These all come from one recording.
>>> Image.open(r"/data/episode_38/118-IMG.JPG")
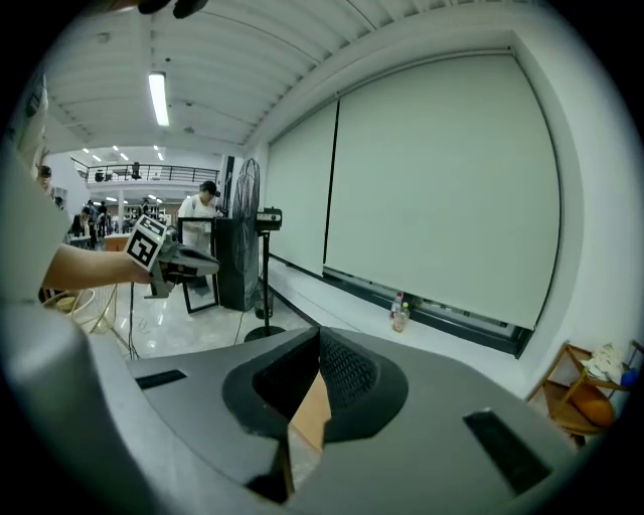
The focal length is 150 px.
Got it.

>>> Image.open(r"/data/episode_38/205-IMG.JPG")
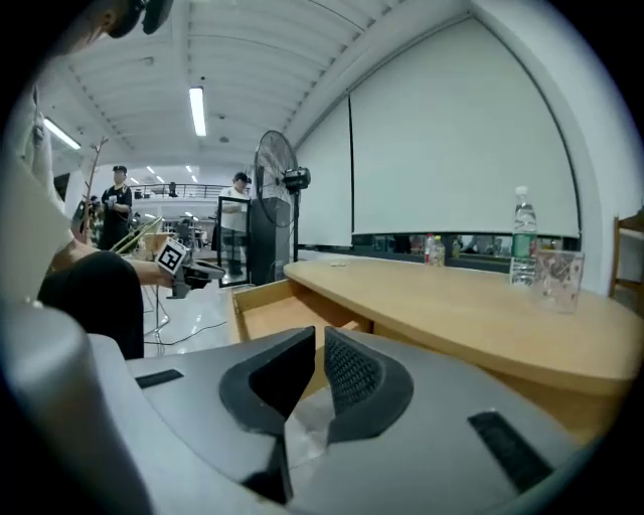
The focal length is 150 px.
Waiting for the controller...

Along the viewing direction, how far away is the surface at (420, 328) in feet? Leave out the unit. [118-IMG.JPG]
3
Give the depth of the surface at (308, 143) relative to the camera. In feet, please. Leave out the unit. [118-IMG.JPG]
5
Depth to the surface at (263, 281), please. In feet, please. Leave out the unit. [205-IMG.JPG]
6
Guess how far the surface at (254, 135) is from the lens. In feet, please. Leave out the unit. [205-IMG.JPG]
8
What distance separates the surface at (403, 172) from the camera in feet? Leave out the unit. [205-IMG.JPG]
3
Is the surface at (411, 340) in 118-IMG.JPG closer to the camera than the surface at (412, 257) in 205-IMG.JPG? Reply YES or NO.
YES
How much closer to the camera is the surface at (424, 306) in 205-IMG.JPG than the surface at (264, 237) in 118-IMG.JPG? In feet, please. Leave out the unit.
3
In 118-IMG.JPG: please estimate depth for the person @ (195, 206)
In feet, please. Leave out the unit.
5
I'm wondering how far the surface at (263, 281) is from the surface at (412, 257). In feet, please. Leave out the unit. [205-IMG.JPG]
5
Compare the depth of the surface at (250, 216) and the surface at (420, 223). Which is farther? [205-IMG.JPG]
surface at (250, 216)
